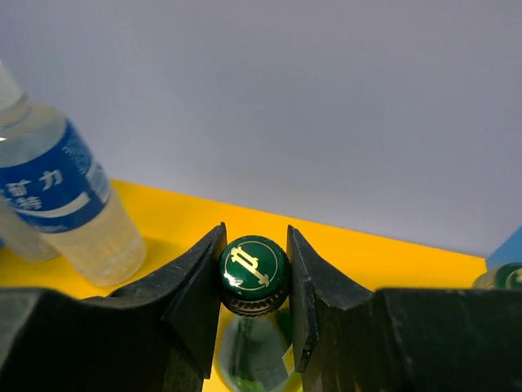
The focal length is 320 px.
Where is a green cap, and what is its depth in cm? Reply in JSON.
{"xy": [254, 265], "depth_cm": 10.8}
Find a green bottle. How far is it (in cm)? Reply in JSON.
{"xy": [254, 350], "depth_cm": 13.4}
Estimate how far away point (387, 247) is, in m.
0.328
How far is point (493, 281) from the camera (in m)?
0.113
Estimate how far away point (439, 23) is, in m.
0.189
